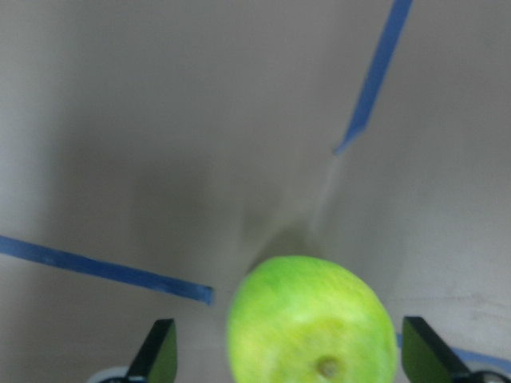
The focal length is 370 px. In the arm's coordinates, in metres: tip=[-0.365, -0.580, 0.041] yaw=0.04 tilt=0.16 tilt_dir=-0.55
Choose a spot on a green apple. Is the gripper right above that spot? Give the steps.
Green apple: at (310, 320)
Where the gripper would land: (286, 325)
Error right in the image ≈ 0.010 m
Error up in the image ≈ 0.004 m
Image right, in the arm's axes = (cos(yaw), sin(yaw)) = (cos(0.04), sin(0.04)) = (0.999, 0.040)
Image up, in the arm's axes = (-sin(yaw), cos(yaw)) = (-0.040, 0.999)
Move = error right · image right + error up · image up = 0.010 · (0.999, 0.040) + 0.004 · (-0.040, 0.999) = (0.010, 0.004) m
New position = tip + move = (-0.365, -0.580) + (0.010, 0.004) = (-0.355, -0.576) m
Distance to move = √(0.010² + 0.004²) = 0.011 m
Lined up (within 0.02 m)? 0.011 < 0.02, so yes
